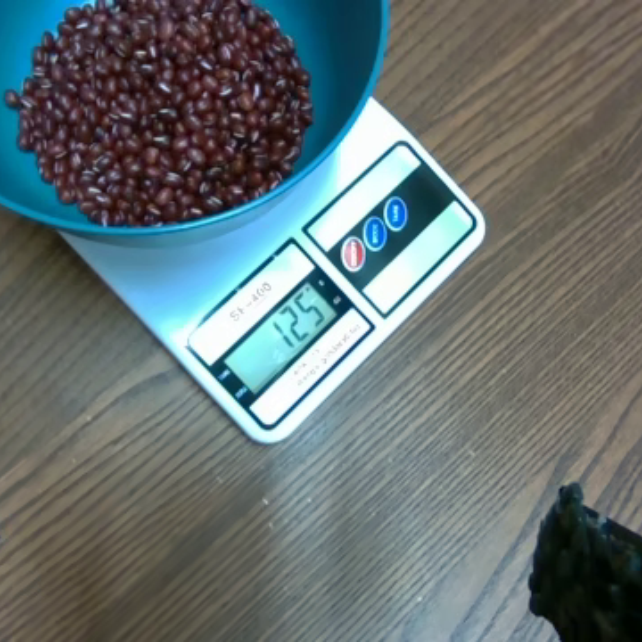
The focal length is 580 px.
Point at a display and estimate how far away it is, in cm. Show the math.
Position in the image: (295, 323)
Edges: (240, 379), (322, 297)
Size in the image = √((322 − 240)² + (379 − 297)²) = 116 px
Actual size ≈ 5.2 cm
Distance from the camera = focal length × actual size ÷ size in the image = 580 × 5.2 ÷ 116 = 26.0 cm
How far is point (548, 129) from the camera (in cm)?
30.7
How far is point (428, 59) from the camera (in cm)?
31.1
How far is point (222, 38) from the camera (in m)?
0.24
